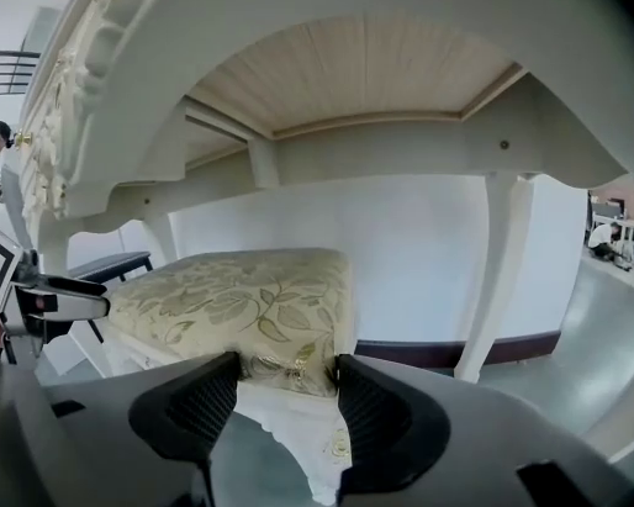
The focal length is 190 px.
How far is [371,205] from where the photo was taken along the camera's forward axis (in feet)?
1.413

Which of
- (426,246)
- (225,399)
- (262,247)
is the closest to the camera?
(225,399)

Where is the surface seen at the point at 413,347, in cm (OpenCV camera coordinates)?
(28.7, 26.7, 48.7)

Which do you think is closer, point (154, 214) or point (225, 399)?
point (225, 399)

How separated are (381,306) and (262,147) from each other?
470 millimetres

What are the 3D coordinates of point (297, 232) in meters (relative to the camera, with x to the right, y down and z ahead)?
(-0.049, -0.055, 0.482)

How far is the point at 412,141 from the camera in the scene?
339mm

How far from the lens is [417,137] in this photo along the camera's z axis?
0.335 m

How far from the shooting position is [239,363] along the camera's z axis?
88 mm

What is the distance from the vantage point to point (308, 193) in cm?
45.0

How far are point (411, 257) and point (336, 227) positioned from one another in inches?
7.78

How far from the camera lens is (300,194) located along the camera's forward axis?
45.5 centimetres

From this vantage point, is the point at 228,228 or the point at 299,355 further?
the point at 228,228

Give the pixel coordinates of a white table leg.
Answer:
(487,278)

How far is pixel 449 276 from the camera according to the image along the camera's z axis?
0.431 metres

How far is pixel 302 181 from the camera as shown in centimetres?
41.4

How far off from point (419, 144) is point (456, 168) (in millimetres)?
92

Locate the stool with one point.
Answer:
(246, 299)

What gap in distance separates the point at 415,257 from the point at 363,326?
0.235 metres
